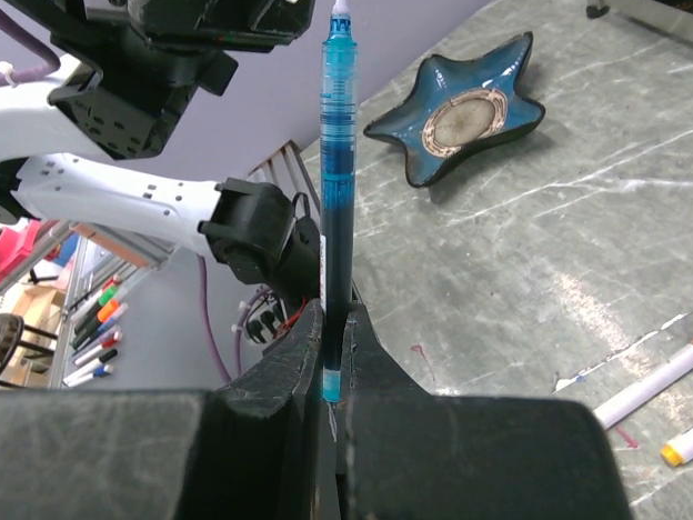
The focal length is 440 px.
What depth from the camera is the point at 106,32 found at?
0.781 feet

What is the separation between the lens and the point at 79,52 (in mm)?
246

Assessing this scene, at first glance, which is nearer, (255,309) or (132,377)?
(255,309)

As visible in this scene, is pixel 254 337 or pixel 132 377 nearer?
pixel 254 337

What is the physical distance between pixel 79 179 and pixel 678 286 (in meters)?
0.514

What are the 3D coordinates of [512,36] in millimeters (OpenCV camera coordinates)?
(213, -288, 553)

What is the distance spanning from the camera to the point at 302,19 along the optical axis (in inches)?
6.12

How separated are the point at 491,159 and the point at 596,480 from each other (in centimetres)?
47.3

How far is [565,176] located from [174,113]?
0.340 meters

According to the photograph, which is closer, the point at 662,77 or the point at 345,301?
the point at 345,301

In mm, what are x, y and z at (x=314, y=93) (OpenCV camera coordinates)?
(-49, -257, 675)

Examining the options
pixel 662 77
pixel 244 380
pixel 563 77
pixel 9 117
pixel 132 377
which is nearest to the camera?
pixel 244 380

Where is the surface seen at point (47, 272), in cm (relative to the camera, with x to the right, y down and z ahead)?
(-153.9, 6.6, 224.5)

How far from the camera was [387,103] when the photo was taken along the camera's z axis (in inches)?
24.96

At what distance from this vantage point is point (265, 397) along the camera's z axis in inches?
2.85

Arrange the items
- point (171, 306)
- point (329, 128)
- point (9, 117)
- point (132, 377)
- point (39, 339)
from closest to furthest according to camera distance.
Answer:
point (329, 128)
point (9, 117)
point (132, 377)
point (171, 306)
point (39, 339)

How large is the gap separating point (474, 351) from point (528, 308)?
0.057 m

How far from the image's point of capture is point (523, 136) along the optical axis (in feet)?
1.421

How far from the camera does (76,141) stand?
316 millimetres

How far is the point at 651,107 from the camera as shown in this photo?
39.1 cm

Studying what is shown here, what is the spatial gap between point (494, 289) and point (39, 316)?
90.09 inches

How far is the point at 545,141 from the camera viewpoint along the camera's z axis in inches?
17.23

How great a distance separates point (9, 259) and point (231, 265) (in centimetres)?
106.6
